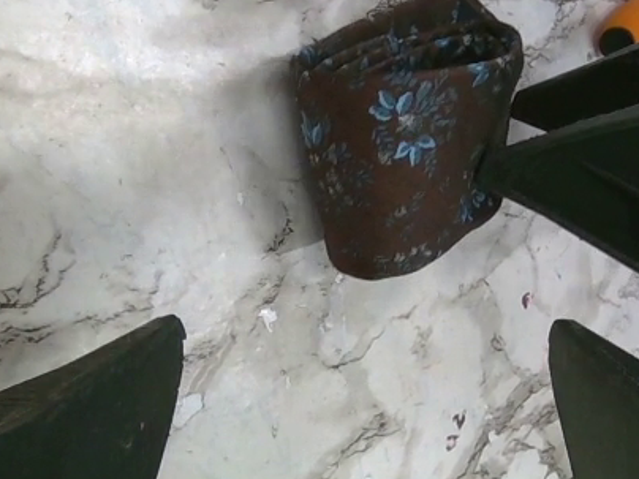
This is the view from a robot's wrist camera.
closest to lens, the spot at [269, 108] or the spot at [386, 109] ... The spot at [386, 109].
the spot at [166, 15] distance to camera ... 20 cm.
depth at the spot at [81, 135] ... 18 cm.
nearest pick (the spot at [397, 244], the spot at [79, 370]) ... The spot at [79, 370].
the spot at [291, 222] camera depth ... 23 cm.
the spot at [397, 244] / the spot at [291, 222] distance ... 4 cm.
